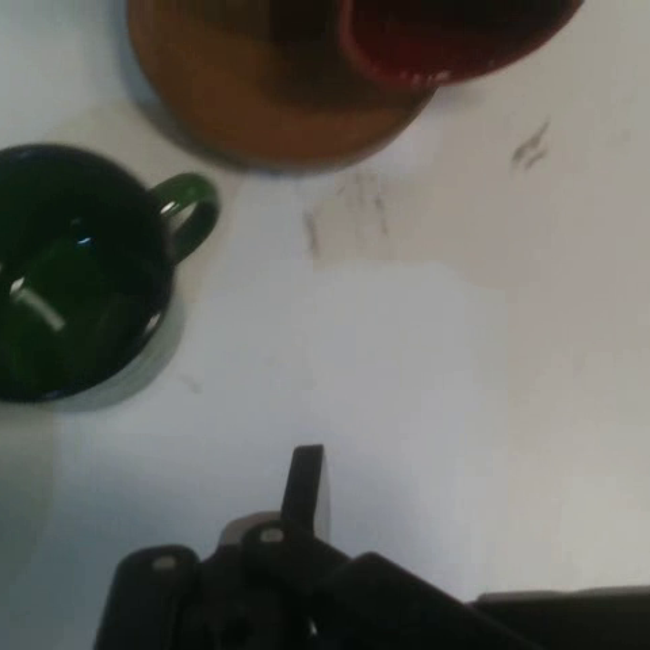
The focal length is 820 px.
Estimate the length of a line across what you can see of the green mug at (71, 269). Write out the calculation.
Physical span ≈ 8.3 cm
Edges: (71, 146), (71, 396)
Apparent span = 396 − 146 = 250 px
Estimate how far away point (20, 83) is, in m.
0.35
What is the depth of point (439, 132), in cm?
36.9
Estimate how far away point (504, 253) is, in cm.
35.9
